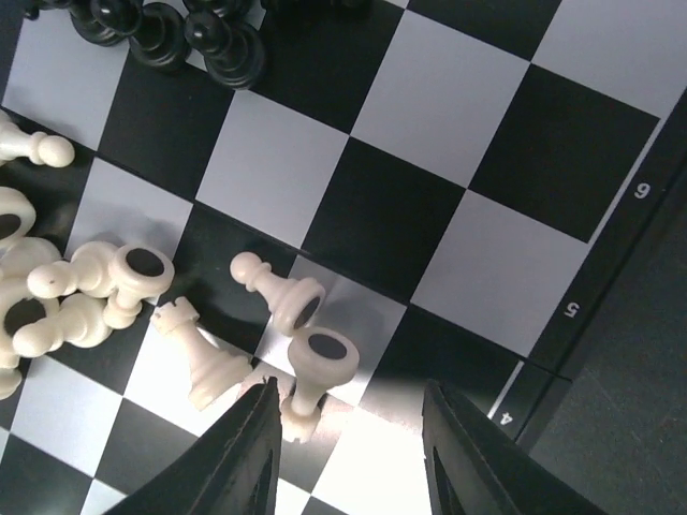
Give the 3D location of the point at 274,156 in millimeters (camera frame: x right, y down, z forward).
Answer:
(-17, -26, 107)

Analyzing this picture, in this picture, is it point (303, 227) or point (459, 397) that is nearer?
point (459, 397)

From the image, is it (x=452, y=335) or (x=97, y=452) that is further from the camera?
(x=97, y=452)

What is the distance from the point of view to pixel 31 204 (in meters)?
0.120

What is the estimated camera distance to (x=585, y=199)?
98 mm

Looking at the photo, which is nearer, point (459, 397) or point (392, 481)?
point (459, 397)

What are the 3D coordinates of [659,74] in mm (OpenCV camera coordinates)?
(71, -41, 92)

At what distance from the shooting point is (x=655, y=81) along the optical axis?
0.302 feet

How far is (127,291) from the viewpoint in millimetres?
106

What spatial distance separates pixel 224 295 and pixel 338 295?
0.031 meters

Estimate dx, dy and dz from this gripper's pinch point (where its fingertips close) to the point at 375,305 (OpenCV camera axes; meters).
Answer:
(0.007, -0.021, 0.014)

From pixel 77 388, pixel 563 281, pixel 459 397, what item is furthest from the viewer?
pixel 77 388

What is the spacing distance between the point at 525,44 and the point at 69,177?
0.123m

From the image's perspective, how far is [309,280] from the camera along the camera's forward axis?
10.2cm

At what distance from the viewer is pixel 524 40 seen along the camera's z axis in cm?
9.5

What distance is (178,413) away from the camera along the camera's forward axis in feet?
0.403

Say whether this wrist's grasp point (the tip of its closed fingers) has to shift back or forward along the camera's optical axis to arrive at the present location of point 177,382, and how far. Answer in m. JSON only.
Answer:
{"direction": "forward", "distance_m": 0.026}

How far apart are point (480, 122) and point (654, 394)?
0.091m

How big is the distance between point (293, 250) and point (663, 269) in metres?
0.099

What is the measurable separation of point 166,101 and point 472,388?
11.0 cm

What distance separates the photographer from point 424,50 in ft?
0.322

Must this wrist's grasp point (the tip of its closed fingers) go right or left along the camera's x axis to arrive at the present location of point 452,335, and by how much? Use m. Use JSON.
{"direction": "right", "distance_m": 0.026}

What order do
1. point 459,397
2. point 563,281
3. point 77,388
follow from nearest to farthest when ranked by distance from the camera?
point 459,397
point 563,281
point 77,388

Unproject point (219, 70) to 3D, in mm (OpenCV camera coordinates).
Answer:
(-28, -45, 99)

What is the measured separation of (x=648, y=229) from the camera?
0.318ft

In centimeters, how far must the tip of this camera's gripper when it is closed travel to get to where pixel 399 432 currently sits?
2.7

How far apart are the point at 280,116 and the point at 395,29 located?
34 millimetres
